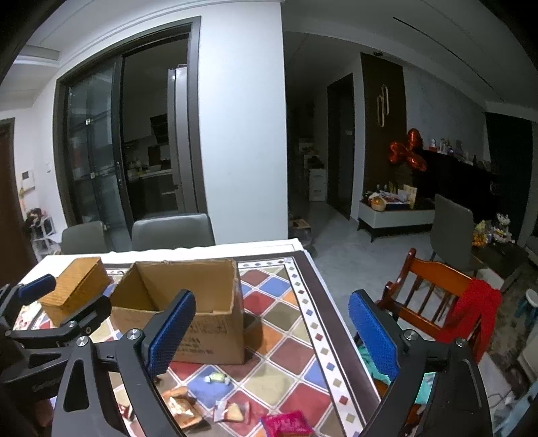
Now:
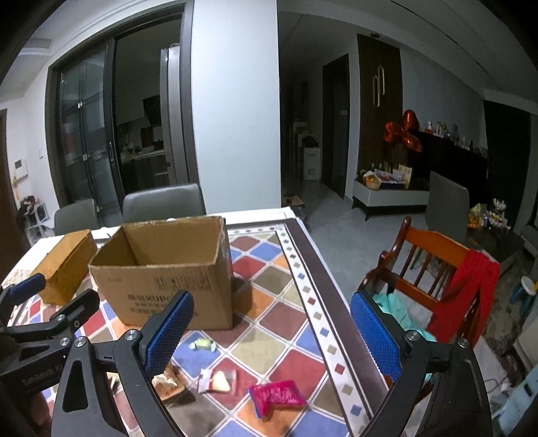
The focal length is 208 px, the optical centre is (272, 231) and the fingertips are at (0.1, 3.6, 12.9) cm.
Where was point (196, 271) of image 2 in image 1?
[214, 319]
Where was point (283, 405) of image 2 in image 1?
[292, 433]
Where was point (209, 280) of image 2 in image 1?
[225, 326]
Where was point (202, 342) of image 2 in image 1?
[217, 376]
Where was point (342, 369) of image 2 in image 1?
[346, 400]
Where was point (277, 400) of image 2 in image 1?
[287, 429]
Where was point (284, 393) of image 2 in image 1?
[293, 423]
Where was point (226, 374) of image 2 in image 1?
[239, 406]
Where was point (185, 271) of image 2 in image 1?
[203, 318]
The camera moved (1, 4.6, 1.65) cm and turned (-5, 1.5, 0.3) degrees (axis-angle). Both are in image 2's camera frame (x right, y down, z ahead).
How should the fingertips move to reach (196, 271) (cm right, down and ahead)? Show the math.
Same point in image 1: (214, 319)
Lens distortion: too large to triangulate
Depth ~ 24.5 cm
Right of the camera ~ -9.4 cm
Down from the camera ~ 5.0 cm
From the fingertips = (right, down, depth) - fingertips = (-9.4, 5.0, 24.5) - (0.1, 3.6, 12.9) = (-9.5, 1.4, 11.6) cm
If I closed now, would that point be between the fingertips? no
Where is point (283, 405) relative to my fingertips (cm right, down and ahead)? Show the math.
Same point in image 1: (292, 433)
Lens distortion: too large to triangulate
Depth ~ 18.9 cm
Right of the camera ~ 1.4 cm
Down from the camera ~ 21.5 cm
From the fingertips = (right, down, depth) - fingertips = (1.4, 21.5, 18.9) - (0.1, 3.6, 12.9) = (1.3, 17.9, 6.0) cm
If I closed now, would that point be between the fingertips? no
